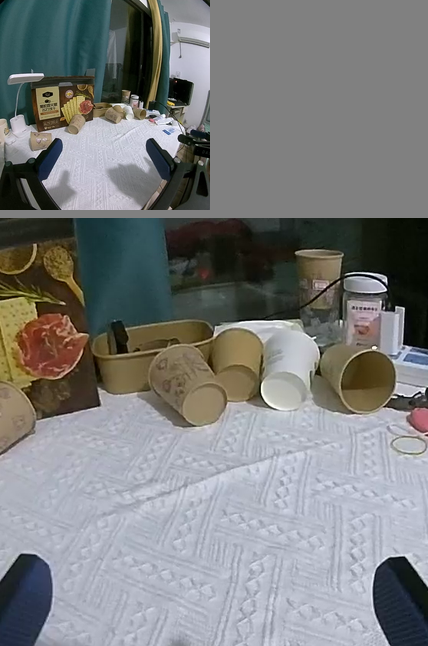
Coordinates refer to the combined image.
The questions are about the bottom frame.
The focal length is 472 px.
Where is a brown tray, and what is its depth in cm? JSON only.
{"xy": [126, 373], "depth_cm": 60.5}
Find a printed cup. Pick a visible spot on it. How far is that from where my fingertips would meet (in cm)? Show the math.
Where the fingertips would meet: at (212, 560), depth: about 12.9 cm
Printed cup: at (188, 386), depth: about 50.4 cm
Ahead = object depth - fingertip depth = 50.4 - 12.9 = 37.5 cm
Right of the fingertips: about -2.4 cm
Down from the fingertips: about -8.4 cm
Total distance = sqrt(ahead^2 + right^2 + down^2) = sqrt(37.5^2 + (-2.4)^2 + (-8.4)^2) = 38.5 cm
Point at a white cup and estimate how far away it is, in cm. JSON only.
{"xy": [289, 371], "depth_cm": 52.3}
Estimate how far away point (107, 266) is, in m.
0.62
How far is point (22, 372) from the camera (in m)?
0.54
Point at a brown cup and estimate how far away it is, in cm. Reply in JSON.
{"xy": [358, 380], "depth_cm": 53.8}
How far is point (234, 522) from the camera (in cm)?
38.0
